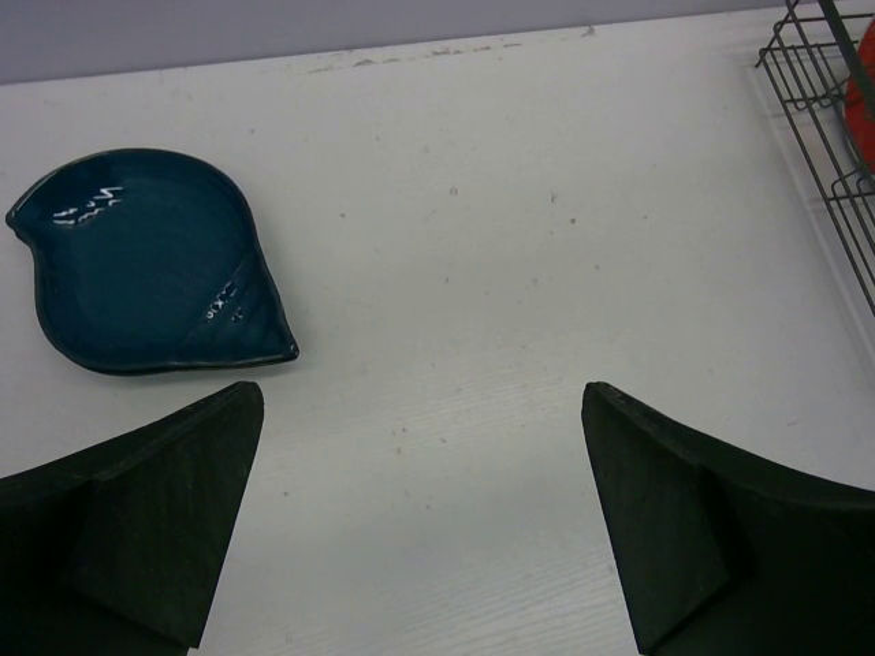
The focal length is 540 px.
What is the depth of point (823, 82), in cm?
54.3
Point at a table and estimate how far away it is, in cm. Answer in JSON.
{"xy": [521, 272], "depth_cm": 44.6}
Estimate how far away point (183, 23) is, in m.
0.424
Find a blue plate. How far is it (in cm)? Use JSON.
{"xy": [145, 261], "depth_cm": 37.7}
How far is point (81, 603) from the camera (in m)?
0.076
